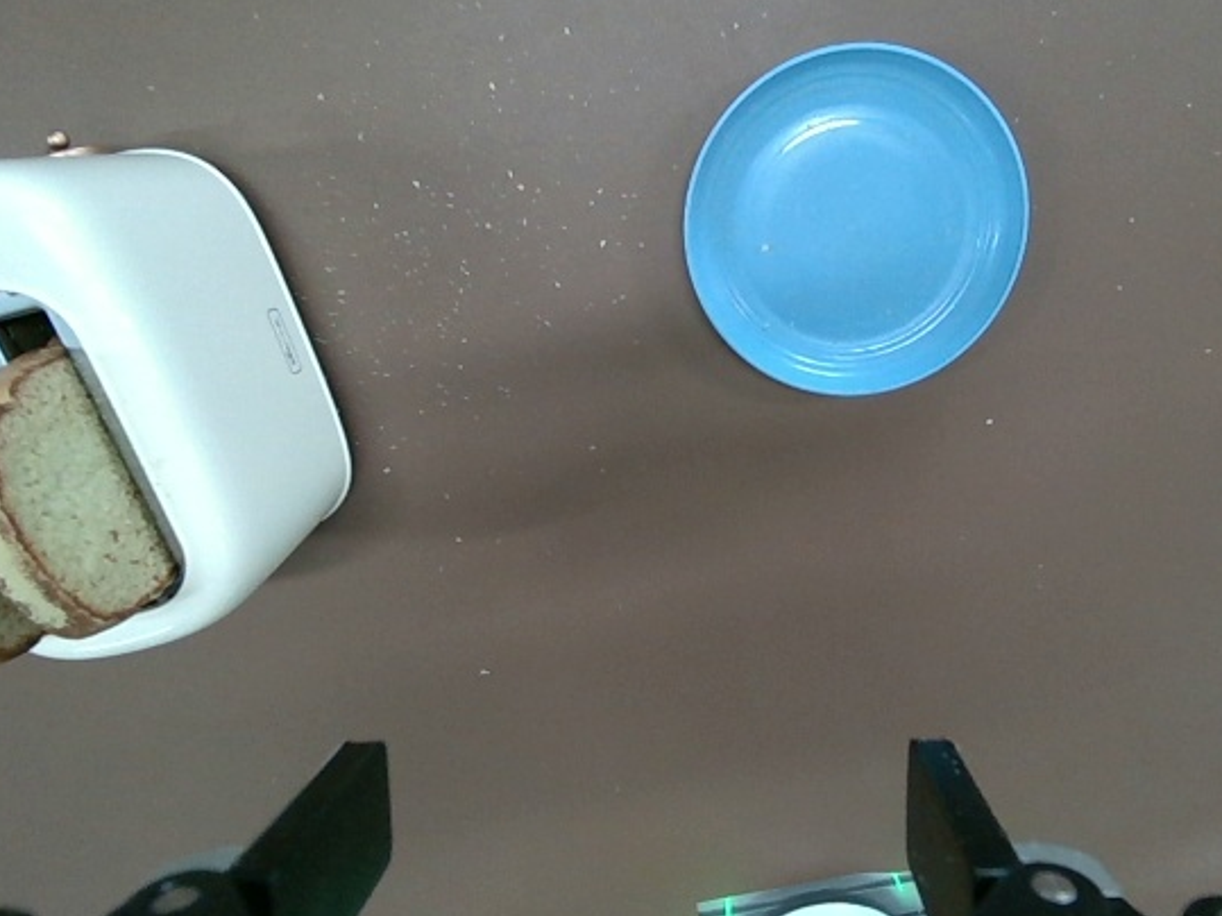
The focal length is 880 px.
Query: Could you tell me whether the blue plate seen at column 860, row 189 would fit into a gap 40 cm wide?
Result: yes
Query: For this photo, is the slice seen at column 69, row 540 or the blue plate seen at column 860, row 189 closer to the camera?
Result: the slice
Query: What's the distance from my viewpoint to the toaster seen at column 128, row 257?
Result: 37.3 cm
